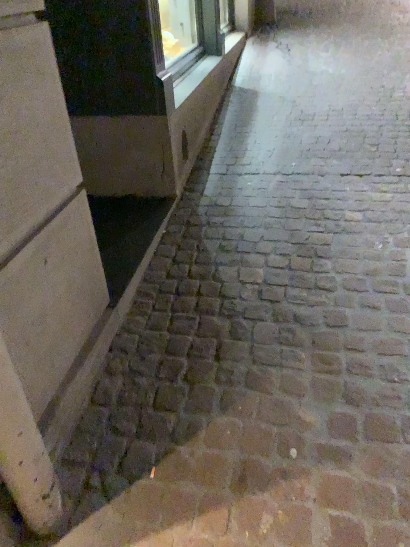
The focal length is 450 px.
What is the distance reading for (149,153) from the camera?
2.46 metres

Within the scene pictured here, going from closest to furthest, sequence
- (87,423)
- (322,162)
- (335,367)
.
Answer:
(87,423) < (335,367) < (322,162)

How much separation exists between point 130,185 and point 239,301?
1.10 metres

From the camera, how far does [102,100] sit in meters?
2.37

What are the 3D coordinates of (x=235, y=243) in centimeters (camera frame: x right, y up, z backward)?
(15, 12, -220)

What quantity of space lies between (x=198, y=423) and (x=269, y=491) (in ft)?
0.96

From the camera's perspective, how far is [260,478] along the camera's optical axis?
1.25 metres

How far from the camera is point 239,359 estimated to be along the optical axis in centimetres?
160

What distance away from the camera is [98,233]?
2.26 m

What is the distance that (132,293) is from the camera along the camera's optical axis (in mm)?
1895

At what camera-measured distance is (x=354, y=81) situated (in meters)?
4.23

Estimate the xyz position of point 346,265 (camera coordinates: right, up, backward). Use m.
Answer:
(0.63, 0.01, -2.00)

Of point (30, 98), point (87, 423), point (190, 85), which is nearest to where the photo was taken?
point (30, 98)

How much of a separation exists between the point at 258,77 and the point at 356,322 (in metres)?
3.51

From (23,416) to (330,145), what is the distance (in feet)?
8.89

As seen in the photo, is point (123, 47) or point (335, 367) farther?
point (123, 47)

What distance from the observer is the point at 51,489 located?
3.67ft

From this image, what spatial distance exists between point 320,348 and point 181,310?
562 millimetres

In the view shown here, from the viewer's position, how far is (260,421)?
139 centimetres

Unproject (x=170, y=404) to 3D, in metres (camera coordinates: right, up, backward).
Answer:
(-0.11, -0.44, -1.47)

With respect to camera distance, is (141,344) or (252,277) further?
(252,277)

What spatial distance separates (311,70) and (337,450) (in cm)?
422

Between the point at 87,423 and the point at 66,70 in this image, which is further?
the point at 66,70
